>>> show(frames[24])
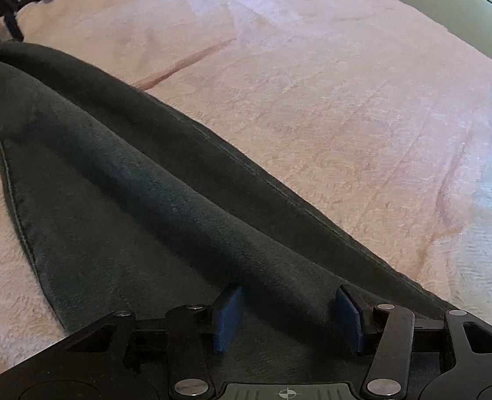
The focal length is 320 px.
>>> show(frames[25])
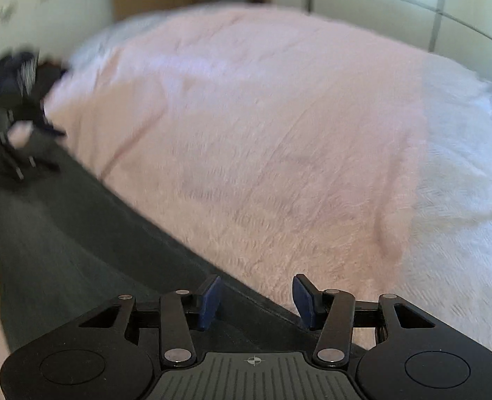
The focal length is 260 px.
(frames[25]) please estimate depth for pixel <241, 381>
4.7 cm
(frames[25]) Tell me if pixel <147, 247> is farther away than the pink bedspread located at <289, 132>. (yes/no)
no
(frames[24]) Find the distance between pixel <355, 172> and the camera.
27.0 cm
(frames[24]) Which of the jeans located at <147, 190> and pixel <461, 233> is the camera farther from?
pixel <461, 233>
